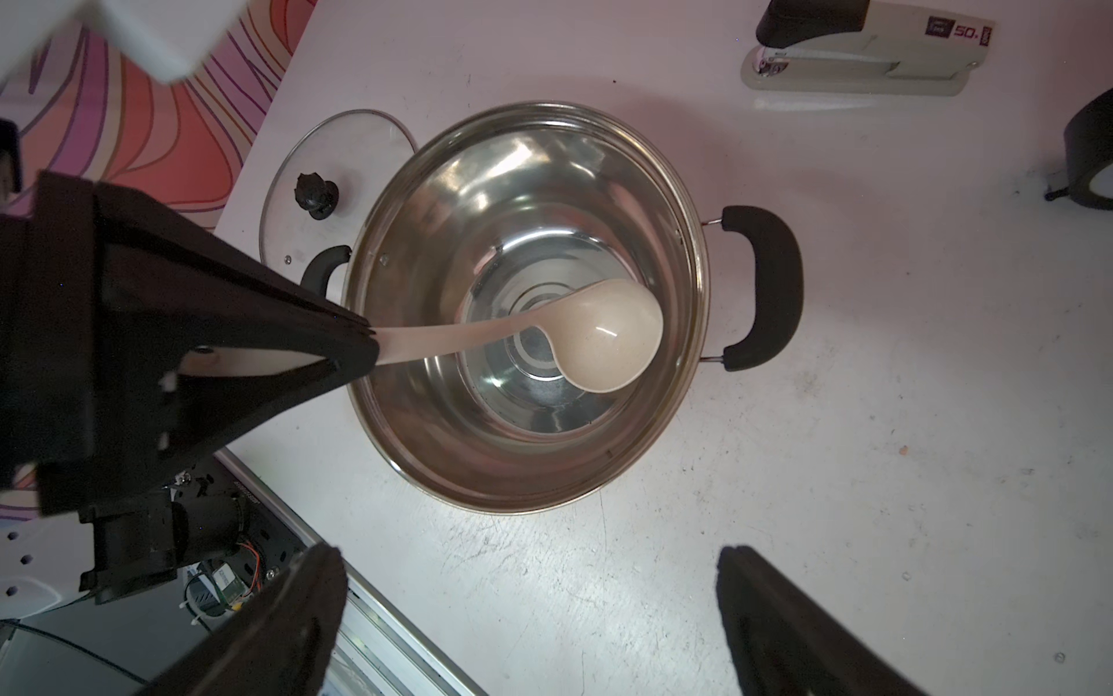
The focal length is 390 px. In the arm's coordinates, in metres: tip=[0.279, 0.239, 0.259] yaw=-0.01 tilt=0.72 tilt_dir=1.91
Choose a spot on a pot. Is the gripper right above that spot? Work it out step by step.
Pot: at (539, 201)
Going straight down, the gripper lands at: (627, 474)
Gap right in the picture ≈ -0.064 m
Gap up in the picture ≈ 0.220 m
Picture right, in the arm's axes = (cos(yaw), sin(yaw)) = (cos(-0.01), sin(-0.01)) = (1.000, -0.010)
Picture up, in the arm's axes = (-sin(yaw), cos(yaw)) = (0.010, 1.000)
Move = gap right * picture right + gap up * picture up = -0.064 * (1.000, -0.010) + 0.220 * (0.010, 1.000) = (-0.062, 0.221) m
Target = tip + move = (0.279, 0.239) + (-0.062, 0.221) = (0.217, 0.460) m
Distance to move = sqrt((-0.062)^2 + 0.221^2) = 0.230 m
Lined up (within 0.02 m)? 0.230 >= 0.02, so no
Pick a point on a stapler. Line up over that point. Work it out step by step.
Stapler: at (859, 47)
Going straight down, the gripper lands at: (627, 474)
Gap right in the picture ≈ 0.184 m
Gap up in the picture ≈ 0.290 m
Picture right, in the arm's axes = (cos(yaw), sin(yaw)) = (cos(-0.01), sin(-0.01)) = (1.000, -0.010)
Picture up, in the arm's axes = (-sin(yaw), cos(yaw)) = (0.010, 1.000)
Move = gap right * picture right + gap up * picture up = 0.184 * (1.000, -0.010) + 0.290 * (0.010, 1.000) = (0.187, 0.288) m
Target = tip + move = (0.279, 0.239) + (0.187, 0.288) = (0.466, 0.527) m
Distance to move = sqrt(0.187^2 + 0.288^2) = 0.343 m
Lined up to begin with (within 0.02 m)? 0.343 >= 0.02, so no
